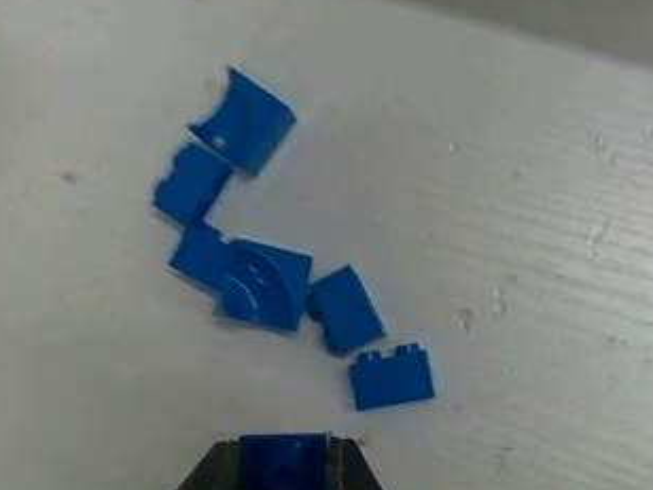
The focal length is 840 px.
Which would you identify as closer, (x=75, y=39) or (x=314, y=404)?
(x=314, y=404)

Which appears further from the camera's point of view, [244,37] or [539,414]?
[244,37]

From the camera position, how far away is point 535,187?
0.561 feet

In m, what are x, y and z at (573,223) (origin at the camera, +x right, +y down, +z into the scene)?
(0.049, -0.004, 0.169)

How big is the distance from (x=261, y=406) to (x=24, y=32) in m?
0.102

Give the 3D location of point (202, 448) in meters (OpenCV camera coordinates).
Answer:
(-0.026, 0.043, 0.175)

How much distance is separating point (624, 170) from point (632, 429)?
51 millimetres

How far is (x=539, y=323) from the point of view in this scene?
166mm

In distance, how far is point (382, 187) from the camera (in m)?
0.177

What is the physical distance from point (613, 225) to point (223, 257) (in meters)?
0.078

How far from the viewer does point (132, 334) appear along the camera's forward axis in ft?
0.597

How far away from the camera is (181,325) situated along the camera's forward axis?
180mm

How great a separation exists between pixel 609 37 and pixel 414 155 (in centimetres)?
4.5

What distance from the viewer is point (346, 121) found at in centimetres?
18.1

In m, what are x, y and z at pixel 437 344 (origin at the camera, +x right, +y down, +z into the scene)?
(0.023, 0.020, 0.169)

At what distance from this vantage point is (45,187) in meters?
0.191

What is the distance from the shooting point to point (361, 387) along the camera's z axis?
165 mm

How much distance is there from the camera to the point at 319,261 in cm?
17.7

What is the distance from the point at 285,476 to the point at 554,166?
82 mm

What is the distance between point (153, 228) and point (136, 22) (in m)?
0.047
